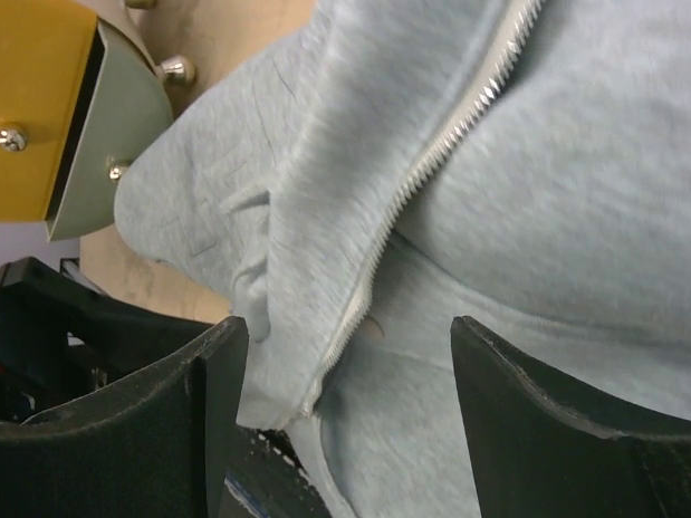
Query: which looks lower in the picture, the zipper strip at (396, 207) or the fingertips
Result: the fingertips
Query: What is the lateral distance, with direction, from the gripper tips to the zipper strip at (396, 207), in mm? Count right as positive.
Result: +16
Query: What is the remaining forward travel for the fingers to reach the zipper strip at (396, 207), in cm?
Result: 3.6
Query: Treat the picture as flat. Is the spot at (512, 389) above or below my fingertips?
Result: below
